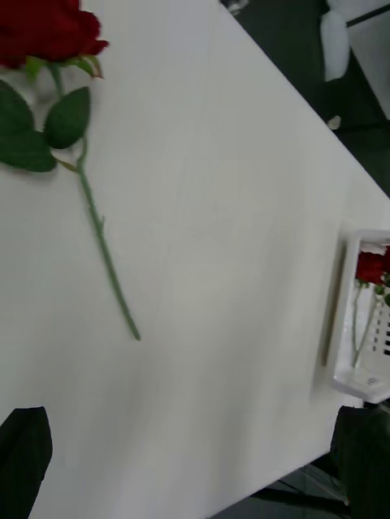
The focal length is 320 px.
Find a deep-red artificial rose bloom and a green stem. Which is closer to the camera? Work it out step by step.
Deep-red artificial rose bloom: pixel (369, 268), depth ≈ 72.4 cm
Green stem: pixel (97, 224), depth ≈ 32.4 cm
Depths: 32.4 < 72.4
Closer: green stem
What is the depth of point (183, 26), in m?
0.371
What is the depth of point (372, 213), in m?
0.866
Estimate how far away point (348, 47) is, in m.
2.038
